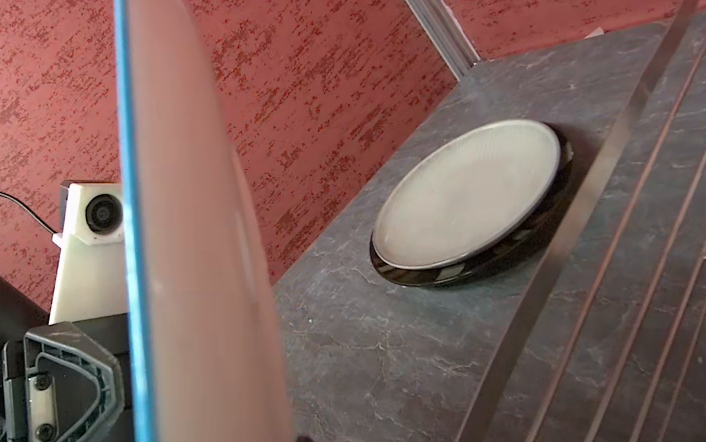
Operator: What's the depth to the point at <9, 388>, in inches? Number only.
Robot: 7.7
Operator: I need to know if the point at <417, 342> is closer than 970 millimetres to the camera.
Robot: yes
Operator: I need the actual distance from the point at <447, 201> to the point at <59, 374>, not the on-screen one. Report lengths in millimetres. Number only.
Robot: 414
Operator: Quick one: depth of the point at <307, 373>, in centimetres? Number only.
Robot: 50.5
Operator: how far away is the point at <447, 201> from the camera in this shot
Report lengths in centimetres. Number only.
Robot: 52.0
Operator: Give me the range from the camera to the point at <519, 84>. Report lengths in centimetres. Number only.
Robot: 67.6
